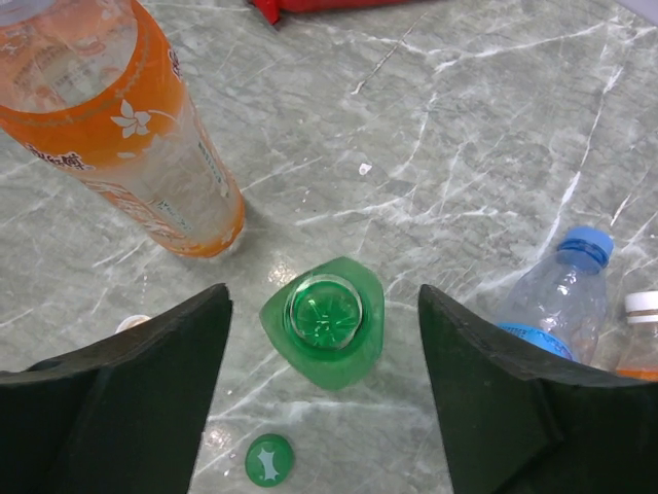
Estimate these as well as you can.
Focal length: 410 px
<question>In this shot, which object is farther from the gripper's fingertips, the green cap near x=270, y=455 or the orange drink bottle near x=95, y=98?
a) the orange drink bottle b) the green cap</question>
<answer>b) the green cap</answer>
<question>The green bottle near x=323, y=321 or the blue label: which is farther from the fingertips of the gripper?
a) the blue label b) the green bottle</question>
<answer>a) the blue label</answer>
